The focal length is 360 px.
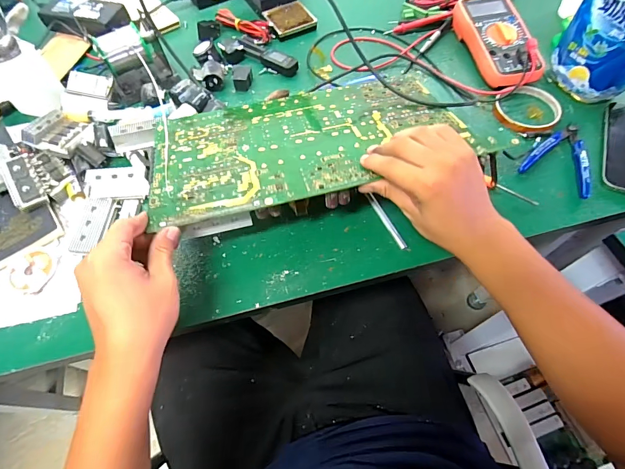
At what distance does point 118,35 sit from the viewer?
48.3cm

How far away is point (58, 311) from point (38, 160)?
0.190 meters

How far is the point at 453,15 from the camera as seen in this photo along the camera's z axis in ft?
1.889

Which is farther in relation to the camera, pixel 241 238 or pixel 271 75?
pixel 271 75

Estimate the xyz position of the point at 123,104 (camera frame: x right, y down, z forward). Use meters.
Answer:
(-0.274, -0.189, 0.515)

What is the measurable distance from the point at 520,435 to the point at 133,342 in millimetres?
464

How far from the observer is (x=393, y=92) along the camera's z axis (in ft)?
1.473

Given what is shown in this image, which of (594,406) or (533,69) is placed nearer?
(594,406)

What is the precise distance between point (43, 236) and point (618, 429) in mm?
577

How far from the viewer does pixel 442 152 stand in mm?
307

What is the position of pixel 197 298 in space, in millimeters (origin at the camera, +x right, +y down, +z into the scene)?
(-118, 66, 365)

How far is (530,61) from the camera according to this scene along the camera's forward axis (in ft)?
1.597

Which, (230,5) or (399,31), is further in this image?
(230,5)

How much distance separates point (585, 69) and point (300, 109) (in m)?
0.374

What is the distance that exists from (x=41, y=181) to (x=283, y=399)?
1.347 feet

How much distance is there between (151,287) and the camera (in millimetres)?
279

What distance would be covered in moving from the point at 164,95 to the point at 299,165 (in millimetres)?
260

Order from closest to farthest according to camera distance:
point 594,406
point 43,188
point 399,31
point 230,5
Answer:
point 594,406
point 43,188
point 399,31
point 230,5

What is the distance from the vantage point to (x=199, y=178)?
0.367 m

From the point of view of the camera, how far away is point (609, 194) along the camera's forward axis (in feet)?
1.348

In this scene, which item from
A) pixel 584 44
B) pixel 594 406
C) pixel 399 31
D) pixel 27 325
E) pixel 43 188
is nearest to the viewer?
pixel 594 406

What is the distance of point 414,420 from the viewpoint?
46.7cm

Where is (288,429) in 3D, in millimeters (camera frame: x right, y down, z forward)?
(-32, 259, 472)
